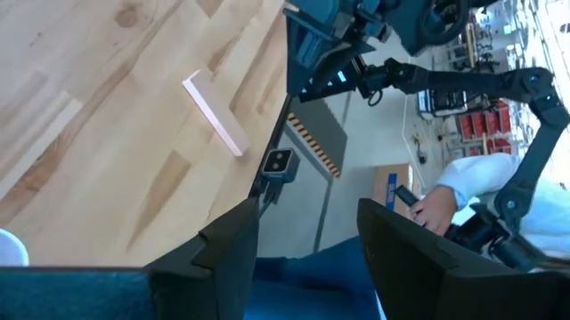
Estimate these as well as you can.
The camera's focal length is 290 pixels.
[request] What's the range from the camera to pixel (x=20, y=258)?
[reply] 16 centimetres
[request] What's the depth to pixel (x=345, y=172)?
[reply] 262 centimetres
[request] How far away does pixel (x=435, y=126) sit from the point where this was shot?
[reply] 527 centimetres
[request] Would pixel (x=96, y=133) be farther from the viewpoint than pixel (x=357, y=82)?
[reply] no
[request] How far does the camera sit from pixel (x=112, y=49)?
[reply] 29 centimetres
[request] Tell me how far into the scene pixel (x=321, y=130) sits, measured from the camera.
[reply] 233 centimetres
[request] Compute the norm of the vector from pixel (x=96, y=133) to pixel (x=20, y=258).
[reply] 14 centimetres
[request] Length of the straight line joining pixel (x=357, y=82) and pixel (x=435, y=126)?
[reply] 515 centimetres
